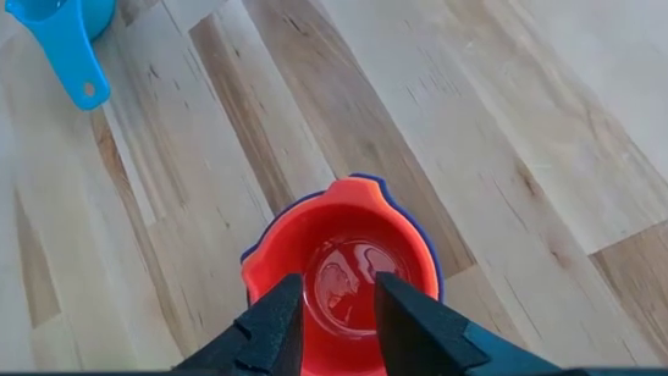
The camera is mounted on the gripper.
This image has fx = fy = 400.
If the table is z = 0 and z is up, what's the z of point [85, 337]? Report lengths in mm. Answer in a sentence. Point [85, 337] is 0 mm above the table.
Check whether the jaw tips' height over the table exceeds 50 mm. Yes
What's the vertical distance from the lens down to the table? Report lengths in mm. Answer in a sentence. The lens's height over the table is 222 mm.
